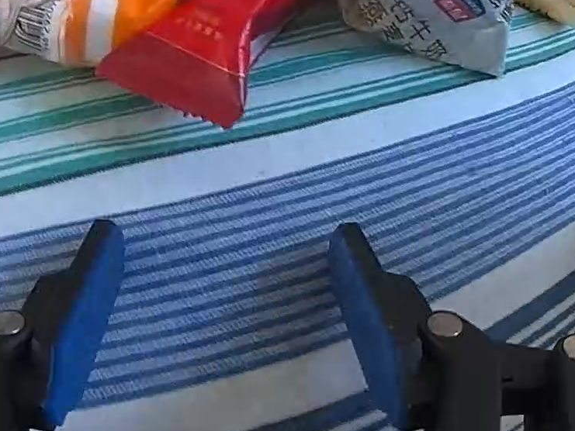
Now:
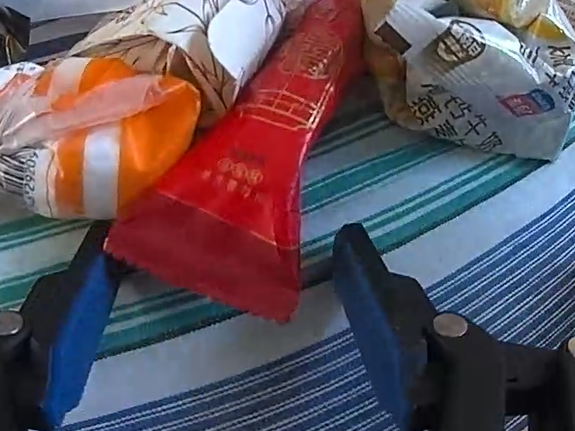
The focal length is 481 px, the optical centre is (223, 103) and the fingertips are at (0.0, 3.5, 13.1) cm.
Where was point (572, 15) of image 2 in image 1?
out of view
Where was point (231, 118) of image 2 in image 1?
out of view
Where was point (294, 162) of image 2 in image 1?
[248, 13]
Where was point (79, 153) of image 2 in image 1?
[87, 3]
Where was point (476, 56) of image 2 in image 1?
out of view
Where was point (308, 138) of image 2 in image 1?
[262, 2]
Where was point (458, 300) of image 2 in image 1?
[397, 165]
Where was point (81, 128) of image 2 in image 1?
out of view
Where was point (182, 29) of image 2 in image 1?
out of view
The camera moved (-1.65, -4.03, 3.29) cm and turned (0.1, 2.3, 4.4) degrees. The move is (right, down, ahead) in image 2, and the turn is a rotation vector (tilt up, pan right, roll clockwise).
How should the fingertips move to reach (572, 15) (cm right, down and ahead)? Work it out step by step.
In image 1: out of view, so can't triangulate
Depth by eye ≈ 16.7 cm
Right of the camera ≈ 15.2 cm
Down from the camera ≈ -3.8 cm
Offset = (right, down, depth) − fingertips = (15.2, -3.8, 16.7) − (0.0, 3.5, 13.1) = (15.2, -7.3, 3.6) cm
Between the fingers? no
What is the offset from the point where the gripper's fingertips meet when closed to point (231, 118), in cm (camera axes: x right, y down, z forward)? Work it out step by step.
In image 1: out of view, so can't triangulate
Depth by eye ≈ 12.2 cm
Right of the camera = (x − centre x) × depth / focal length = (231 − 223) × 12.2 / 481 = 0.2 cm
Down from the camera = (y − centre y) × depth / focal length = (118 − 103) × 12.2 / 481 = 0.4 cm
Offset = (right, down, depth) − fingertips = (0.2, 0.4, 12.2) − (0.0, 3.5, 13.1) = (0.2, -3.1, -0.9) cm
Between the fingers? no
